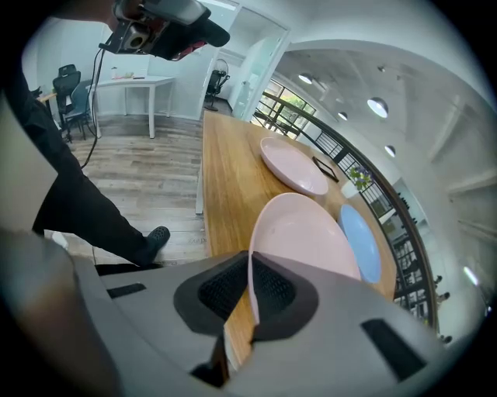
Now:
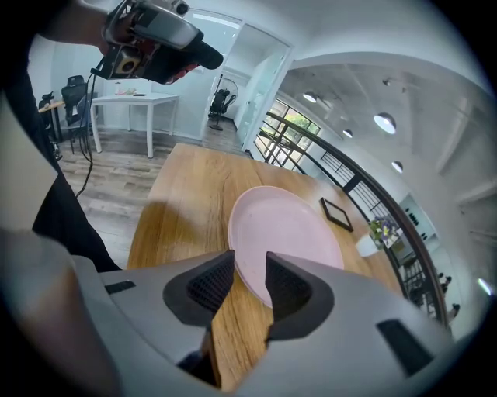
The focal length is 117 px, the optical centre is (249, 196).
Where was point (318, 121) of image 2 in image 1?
[313, 102]
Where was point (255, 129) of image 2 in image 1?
[251, 109]
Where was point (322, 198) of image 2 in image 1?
[314, 157]
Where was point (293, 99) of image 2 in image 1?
[288, 80]
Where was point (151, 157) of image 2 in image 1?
[153, 137]
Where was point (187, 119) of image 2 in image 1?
[184, 100]
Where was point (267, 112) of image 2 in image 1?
[263, 92]
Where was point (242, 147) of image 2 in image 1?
hidden
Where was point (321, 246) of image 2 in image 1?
[313, 175]
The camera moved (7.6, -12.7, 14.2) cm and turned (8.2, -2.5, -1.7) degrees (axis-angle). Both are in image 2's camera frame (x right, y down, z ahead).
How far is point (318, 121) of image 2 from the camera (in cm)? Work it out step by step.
Same point in image 1: (313, 102)
Lens distortion: too large to triangulate
Depth by eye ≈ 417.6 cm
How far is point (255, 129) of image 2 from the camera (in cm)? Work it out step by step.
Same point in image 1: (251, 109)
Lens distortion: too large to triangulate
Depth by eye ≈ 227.5 cm
